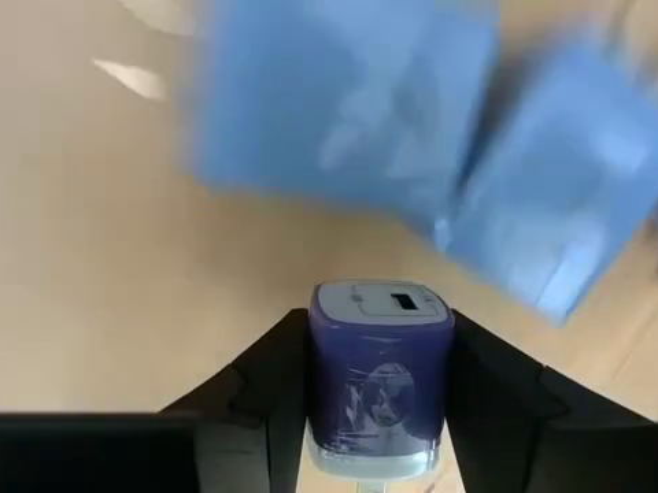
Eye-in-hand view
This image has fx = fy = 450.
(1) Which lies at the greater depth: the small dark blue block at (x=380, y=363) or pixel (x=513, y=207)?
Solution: pixel (x=513, y=207)
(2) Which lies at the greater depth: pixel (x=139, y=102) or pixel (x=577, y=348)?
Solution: pixel (x=577, y=348)
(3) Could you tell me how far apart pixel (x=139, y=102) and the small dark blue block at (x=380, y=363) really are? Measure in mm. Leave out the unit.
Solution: 82
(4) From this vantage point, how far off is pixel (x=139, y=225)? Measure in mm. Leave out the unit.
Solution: 114
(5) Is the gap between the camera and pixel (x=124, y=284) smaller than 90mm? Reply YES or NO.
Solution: NO
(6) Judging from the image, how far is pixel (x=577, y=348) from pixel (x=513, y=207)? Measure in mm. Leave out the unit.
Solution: 78
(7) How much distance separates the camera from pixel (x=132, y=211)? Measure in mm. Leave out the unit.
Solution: 113
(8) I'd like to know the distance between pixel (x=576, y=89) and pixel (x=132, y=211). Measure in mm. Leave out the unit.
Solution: 110
